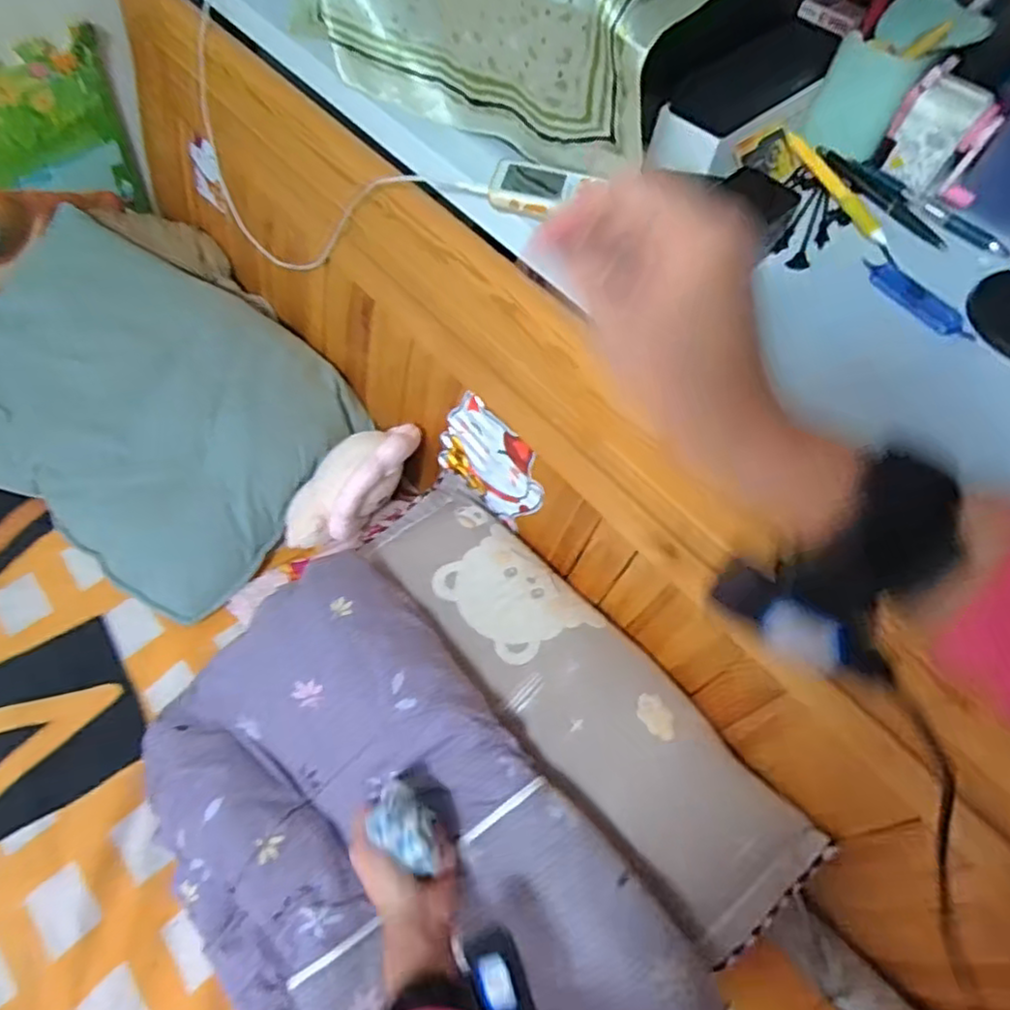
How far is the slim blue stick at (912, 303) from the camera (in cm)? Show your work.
Edges: (866, 260), (965, 337)
Physical span ≈ 9.5 cm
Span in pixels = √((965 - 866)² + (337 - 260)²) = 125 px
Focal length ≈ 690 px
Distance = focal length × physical span / span in pixels = 690 × 9.5 / 125 = 52.4 cm
